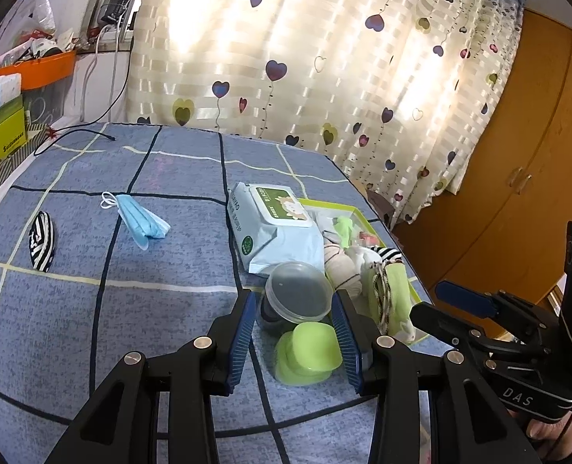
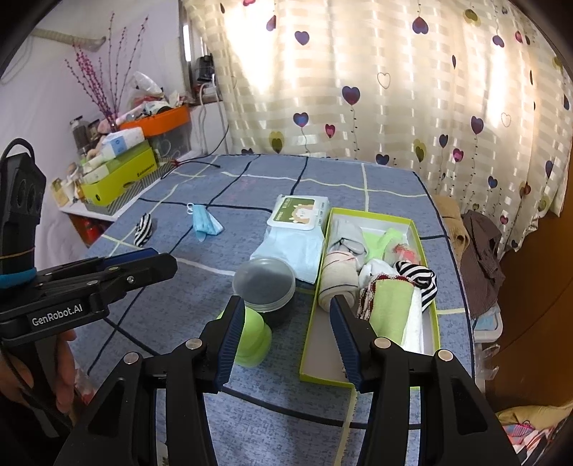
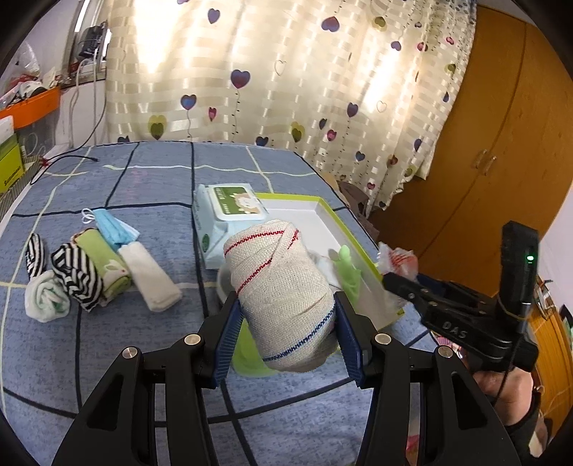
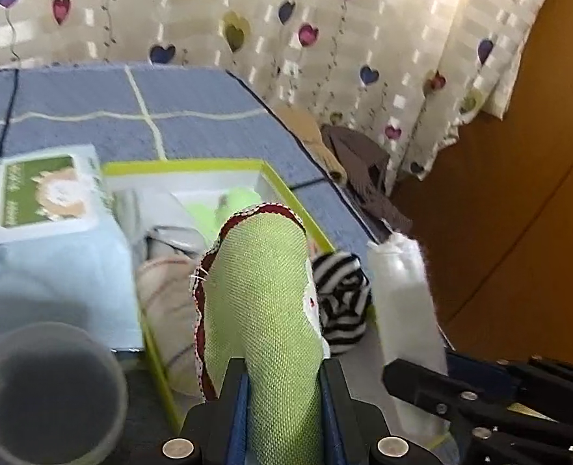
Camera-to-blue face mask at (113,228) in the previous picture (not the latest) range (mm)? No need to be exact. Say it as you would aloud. two hundred thirty millimetres
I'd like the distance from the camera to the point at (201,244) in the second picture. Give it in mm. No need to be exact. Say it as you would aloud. three hundred seventy-three millimetres
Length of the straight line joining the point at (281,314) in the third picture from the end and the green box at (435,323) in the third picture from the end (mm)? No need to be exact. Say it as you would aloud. one hundred eighty-six millimetres
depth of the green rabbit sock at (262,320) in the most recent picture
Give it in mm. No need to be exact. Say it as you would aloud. one hundred thirteen millimetres
